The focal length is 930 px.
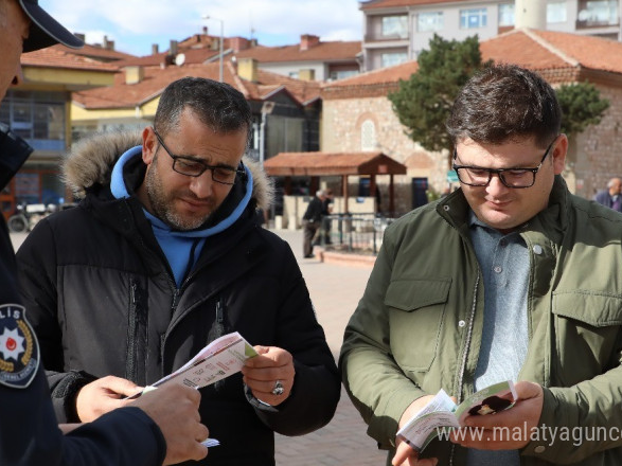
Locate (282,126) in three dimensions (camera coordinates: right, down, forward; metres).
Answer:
(-1.57, -5.82, 51.06)

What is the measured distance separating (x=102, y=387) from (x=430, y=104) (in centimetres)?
4127

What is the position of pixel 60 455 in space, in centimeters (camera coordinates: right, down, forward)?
(-43, 38, 157)

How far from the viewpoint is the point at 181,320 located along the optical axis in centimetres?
288

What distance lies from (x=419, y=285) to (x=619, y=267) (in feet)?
1.91

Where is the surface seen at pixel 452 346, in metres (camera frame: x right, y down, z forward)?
(0.43, 0.34, 2.84)

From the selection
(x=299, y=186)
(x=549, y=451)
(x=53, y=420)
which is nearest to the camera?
(x=53, y=420)

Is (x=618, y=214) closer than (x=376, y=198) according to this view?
Yes

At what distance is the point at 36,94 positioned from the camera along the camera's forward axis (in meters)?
37.7

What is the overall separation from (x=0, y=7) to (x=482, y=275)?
170 centimetres

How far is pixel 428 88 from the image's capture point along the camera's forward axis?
42.8 metres

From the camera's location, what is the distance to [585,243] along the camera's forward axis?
2823mm

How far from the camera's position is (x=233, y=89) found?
3154mm

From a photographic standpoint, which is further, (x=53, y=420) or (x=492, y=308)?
(x=492, y=308)

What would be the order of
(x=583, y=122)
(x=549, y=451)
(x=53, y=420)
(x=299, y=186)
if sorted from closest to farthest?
(x=53, y=420)
(x=549, y=451)
(x=583, y=122)
(x=299, y=186)

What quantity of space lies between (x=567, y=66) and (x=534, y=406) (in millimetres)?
42753

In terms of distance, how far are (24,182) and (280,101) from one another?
636 inches

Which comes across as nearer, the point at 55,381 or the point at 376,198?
the point at 55,381

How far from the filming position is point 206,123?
10.1 ft

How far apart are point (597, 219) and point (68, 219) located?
1.69 meters

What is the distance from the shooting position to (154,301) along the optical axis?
292 cm

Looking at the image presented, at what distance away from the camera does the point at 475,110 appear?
111 inches

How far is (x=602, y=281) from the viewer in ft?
8.98
